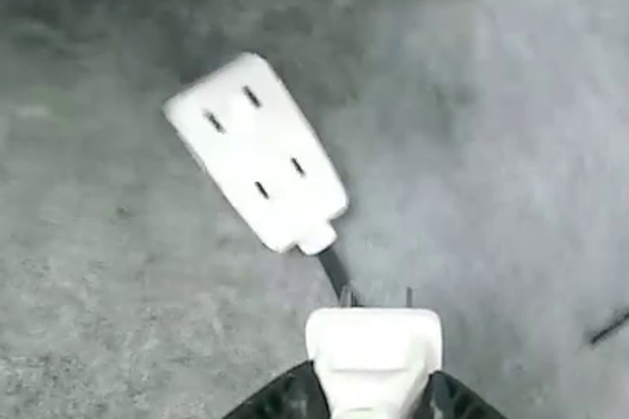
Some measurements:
> Would the white outlet block at 258,148 be too wide for fingers opened to 1.3 centimetres?
Yes.
> Take the white two-prong plug as the reference point: in the frame, is the white outlet block at 258,148 up or down from it?
Up.
> is the white outlet block at 258,148 left or right of the white two-prong plug in this picture?
Left.
> The white outlet block at 258,148 is staying where it is; to get the white two-prong plug there, must it go farther from the camera or closer to it?
Farther.
